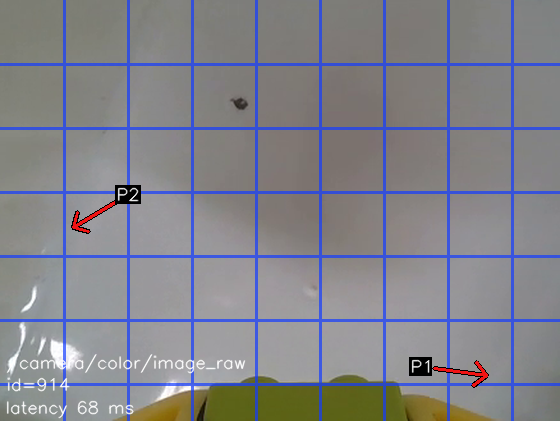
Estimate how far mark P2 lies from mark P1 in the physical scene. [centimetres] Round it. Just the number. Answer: 12
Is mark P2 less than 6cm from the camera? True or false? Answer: false
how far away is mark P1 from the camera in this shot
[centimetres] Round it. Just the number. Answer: 13
